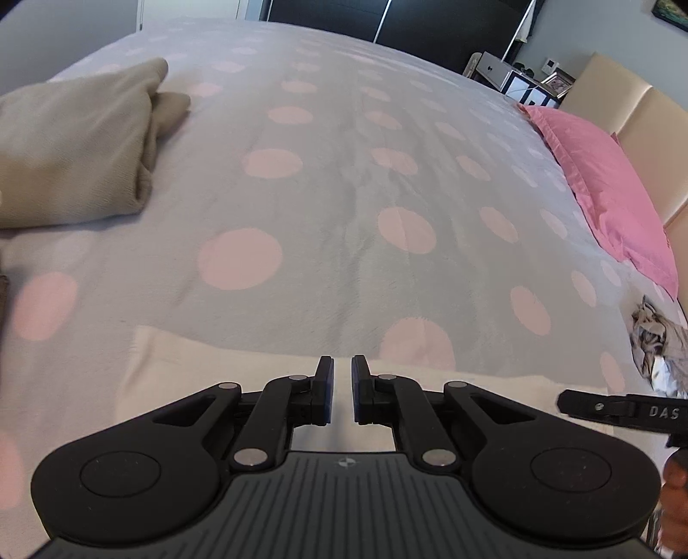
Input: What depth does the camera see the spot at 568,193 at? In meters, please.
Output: about 0.647 metres
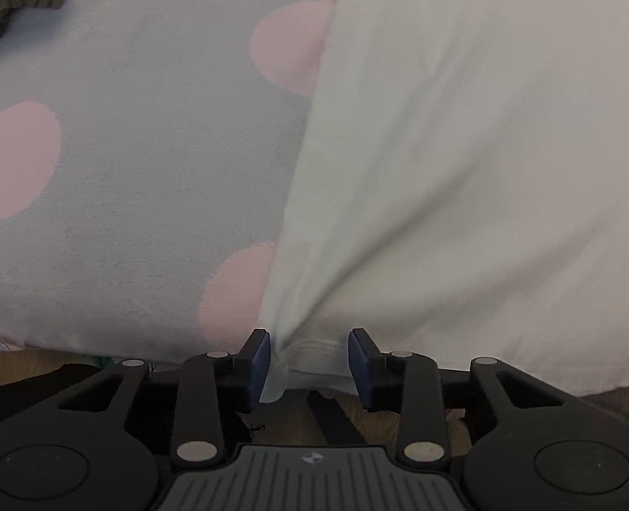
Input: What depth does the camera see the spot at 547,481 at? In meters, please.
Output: about 0.047 metres
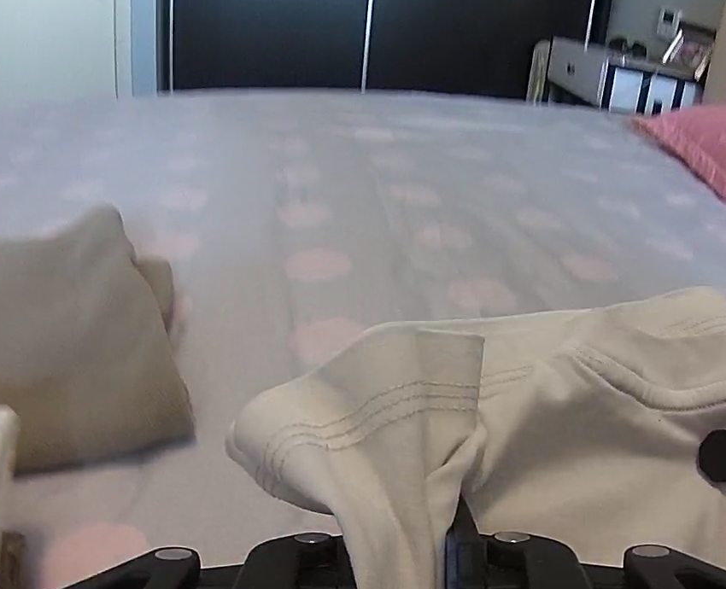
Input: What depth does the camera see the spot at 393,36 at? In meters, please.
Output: about 2.269 metres
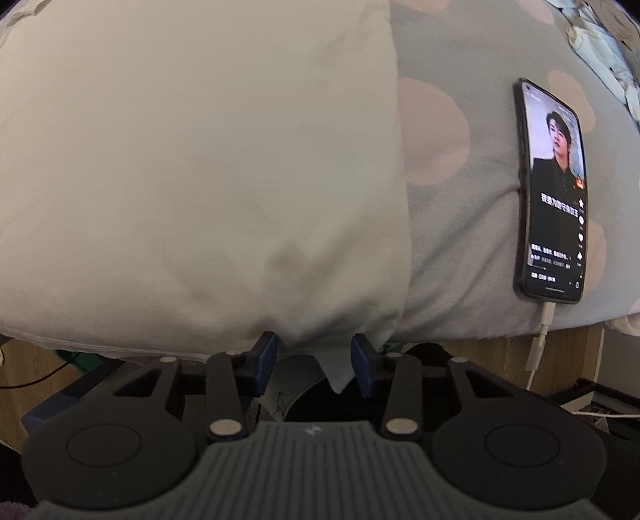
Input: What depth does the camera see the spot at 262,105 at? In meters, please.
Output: about 0.142 metres
